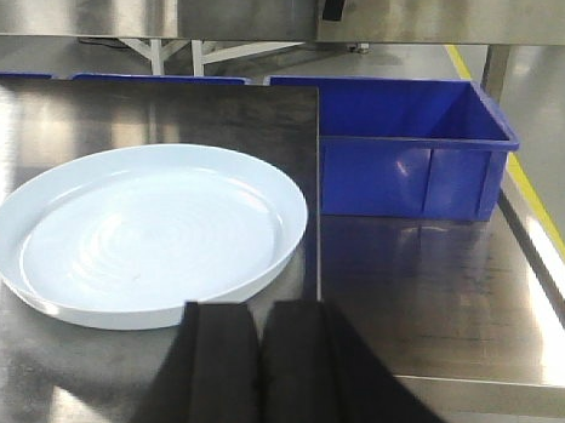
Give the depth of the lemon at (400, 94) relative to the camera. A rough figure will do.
lemon not found
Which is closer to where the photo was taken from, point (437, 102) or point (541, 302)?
point (541, 302)
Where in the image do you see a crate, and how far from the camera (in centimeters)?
(414, 152), 110 cm
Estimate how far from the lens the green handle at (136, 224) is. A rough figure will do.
not in view
